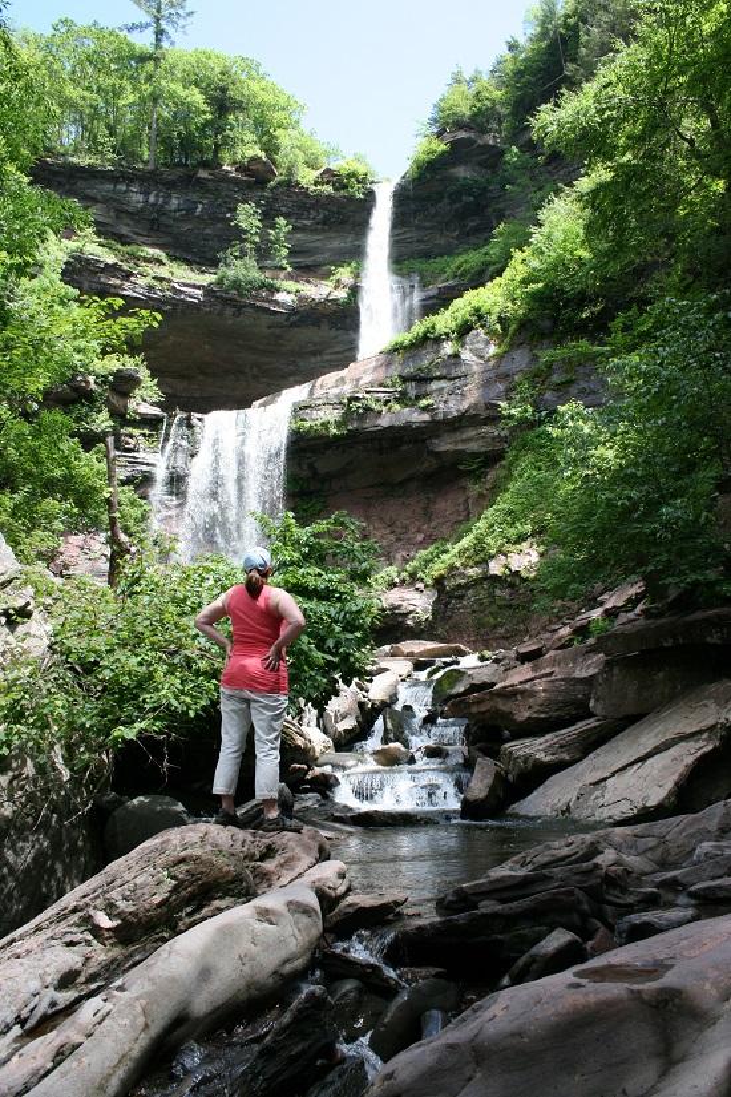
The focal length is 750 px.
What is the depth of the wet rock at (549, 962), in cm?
342.0
